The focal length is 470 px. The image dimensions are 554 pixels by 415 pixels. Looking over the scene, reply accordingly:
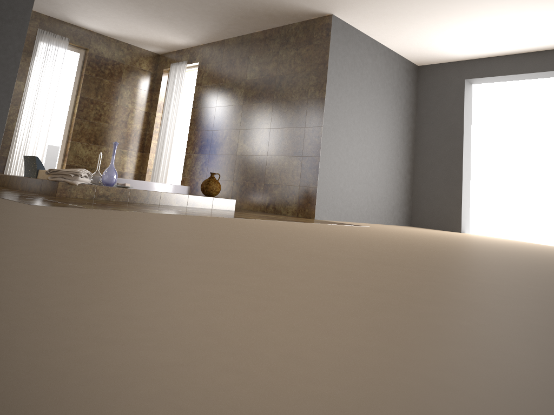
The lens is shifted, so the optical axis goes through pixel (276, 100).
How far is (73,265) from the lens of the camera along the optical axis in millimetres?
889

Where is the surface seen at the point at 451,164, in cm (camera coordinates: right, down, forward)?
(252, 92, 676)

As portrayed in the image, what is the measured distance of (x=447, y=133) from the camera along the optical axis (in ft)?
22.6

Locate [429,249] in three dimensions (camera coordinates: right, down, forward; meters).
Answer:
(0.78, 0.77, 2.39)

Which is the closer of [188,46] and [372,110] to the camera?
[372,110]

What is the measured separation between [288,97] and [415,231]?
7.20ft

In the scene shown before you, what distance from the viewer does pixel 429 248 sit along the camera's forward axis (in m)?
2.47

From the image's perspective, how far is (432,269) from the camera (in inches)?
58.4

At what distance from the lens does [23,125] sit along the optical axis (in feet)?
21.8

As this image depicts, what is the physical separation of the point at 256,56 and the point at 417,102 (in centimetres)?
268

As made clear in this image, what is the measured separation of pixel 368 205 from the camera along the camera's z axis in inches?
242

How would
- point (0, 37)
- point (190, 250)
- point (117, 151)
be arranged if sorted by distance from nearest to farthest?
point (190, 250) < point (0, 37) < point (117, 151)

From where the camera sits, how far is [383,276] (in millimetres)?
1200

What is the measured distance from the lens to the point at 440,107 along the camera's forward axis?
23.2ft

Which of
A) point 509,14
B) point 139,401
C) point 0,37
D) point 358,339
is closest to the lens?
point 139,401

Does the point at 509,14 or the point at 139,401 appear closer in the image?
the point at 139,401

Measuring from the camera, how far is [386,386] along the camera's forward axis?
45cm

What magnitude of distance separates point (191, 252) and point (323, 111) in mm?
4397

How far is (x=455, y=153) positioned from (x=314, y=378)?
6820 millimetres

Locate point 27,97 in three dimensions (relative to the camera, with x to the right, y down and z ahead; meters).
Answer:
(-3.57, -0.04, 6.71)

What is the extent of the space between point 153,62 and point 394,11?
454cm

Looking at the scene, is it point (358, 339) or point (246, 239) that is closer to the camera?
point (358, 339)

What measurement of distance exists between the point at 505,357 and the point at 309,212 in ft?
16.1
